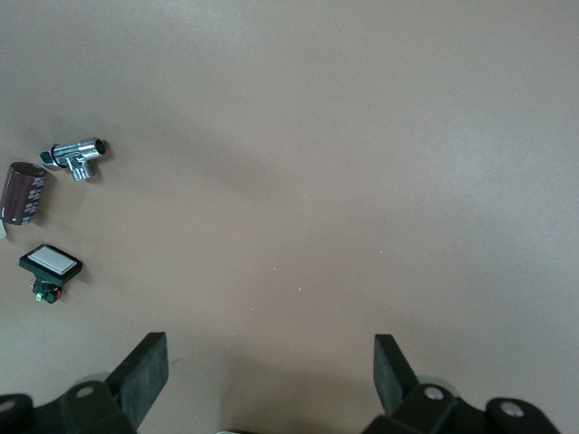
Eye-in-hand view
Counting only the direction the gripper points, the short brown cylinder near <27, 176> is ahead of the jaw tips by 7 in.
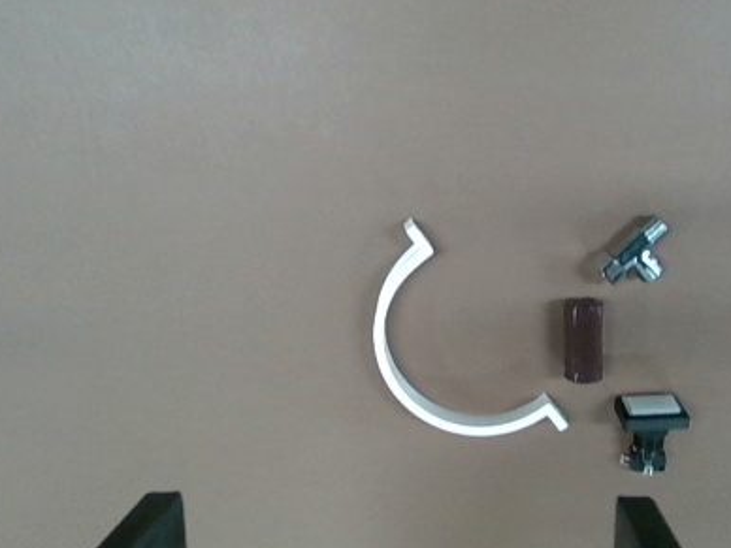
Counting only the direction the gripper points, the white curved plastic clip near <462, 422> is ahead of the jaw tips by 16 in.
